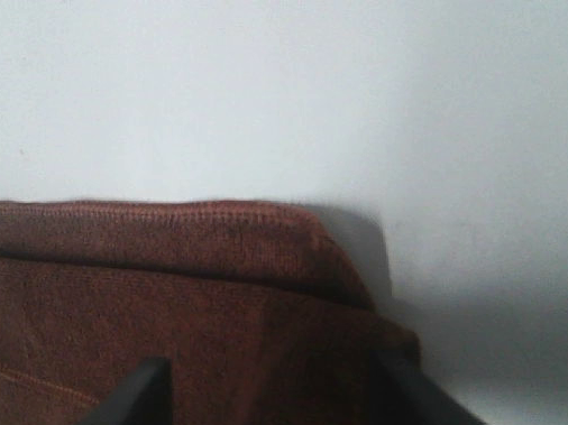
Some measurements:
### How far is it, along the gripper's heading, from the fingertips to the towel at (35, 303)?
about 86 mm

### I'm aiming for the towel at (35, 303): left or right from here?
left

